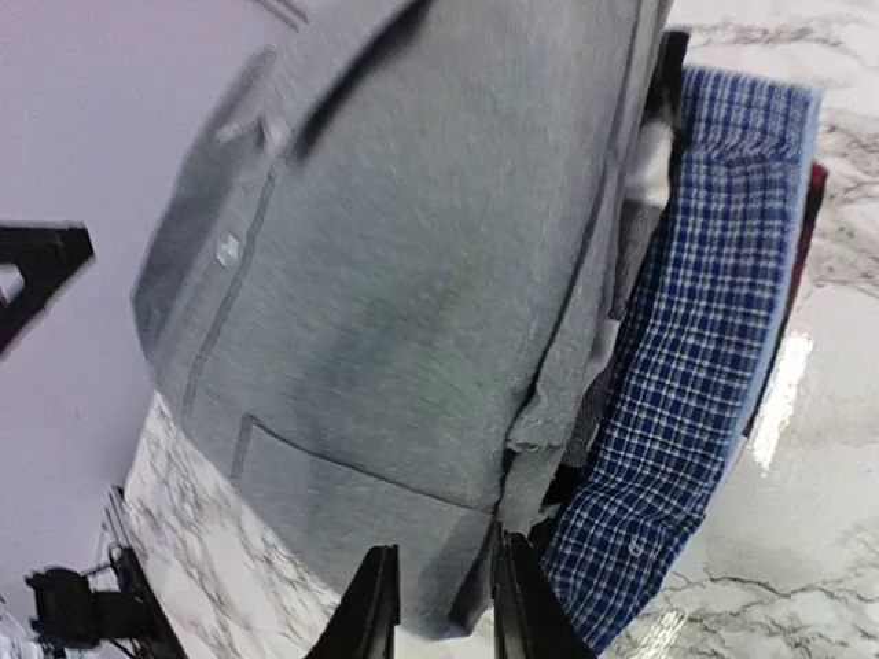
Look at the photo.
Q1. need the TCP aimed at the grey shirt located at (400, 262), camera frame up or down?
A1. Up.

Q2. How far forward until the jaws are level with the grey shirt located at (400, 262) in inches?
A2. 2.0 inches.

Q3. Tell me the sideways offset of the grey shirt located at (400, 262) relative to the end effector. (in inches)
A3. Left: 0.3 inches.

